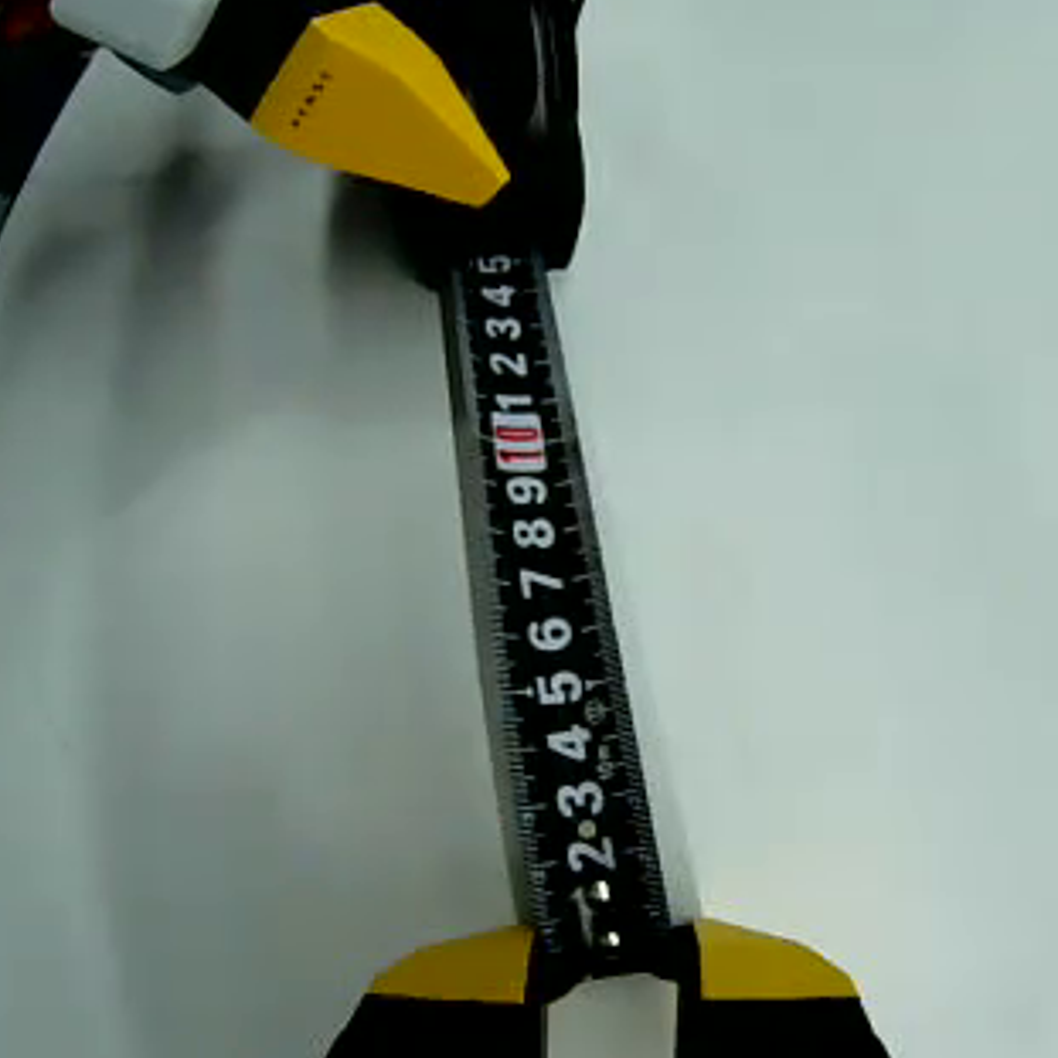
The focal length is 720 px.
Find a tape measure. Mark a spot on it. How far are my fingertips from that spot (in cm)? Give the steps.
Where the fingertips would meet: pixel (636, 898), depth ~ 12.5 cm
Tape measure: pixel (556, 688), depth ~ 12.4 cm
Forward = object depth - fingertip depth = 12.4 - 12.5 = -0.1 cm
Right of the fingertips ~ -1.4 cm
Down from the fingertips ~ -4.1 cm
Straight-line distance = sqrt(forward**2 + right**2 + down**2) = sqrt((-0.1)**2 + (-1.4)**2 + (-4.1)**2) = 4.3 cm
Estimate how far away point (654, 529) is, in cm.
15.1
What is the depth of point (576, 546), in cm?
13.3
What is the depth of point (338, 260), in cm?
17.2
